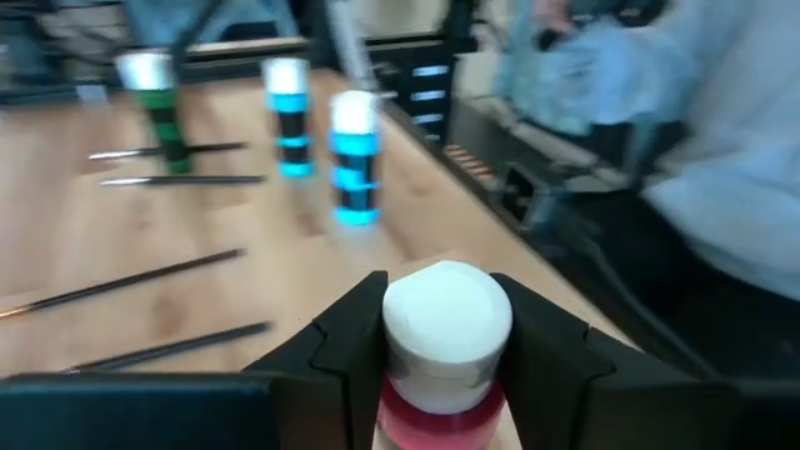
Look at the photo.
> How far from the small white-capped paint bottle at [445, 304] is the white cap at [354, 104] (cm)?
~21.2 cm
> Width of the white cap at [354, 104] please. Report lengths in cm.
~3.3 cm
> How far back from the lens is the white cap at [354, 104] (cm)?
~26.8 cm
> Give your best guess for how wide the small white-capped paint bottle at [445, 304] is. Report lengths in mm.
~24 mm
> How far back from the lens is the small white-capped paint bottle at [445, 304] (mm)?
~85 mm
